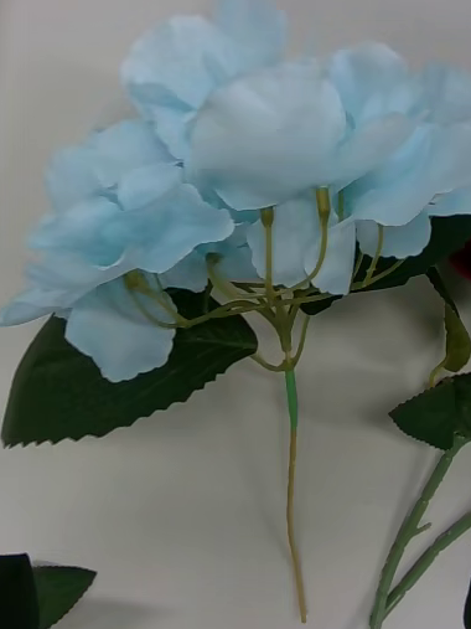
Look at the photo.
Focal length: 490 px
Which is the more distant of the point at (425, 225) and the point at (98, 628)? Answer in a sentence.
Out of the point at (425, 225) and the point at (98, 628), the one further from the camera is the point at (98, 628).

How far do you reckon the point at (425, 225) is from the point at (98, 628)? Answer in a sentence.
The actual distance between the point at (425, 225) and the point at (98, 628) is close to 0.272 m.

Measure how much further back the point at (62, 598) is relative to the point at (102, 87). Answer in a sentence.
Relative to the camera, the point at (62, 598) is deeper than the point at (102, 87) by 0.054 m.

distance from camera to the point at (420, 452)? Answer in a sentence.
The point at (420, 452) appears at a camera distance of 0.250 m.

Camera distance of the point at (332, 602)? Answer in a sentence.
In this image, the depth of the point at (332, 602) is roughly 0.274 m.

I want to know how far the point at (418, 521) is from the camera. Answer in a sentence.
The camera sees the point at (418, 521) at a depth of 0.260 m.

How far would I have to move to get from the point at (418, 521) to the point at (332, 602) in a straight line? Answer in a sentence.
Going straight from the point at (418, 521) to the point at (332, 602) covers 0.070 m.

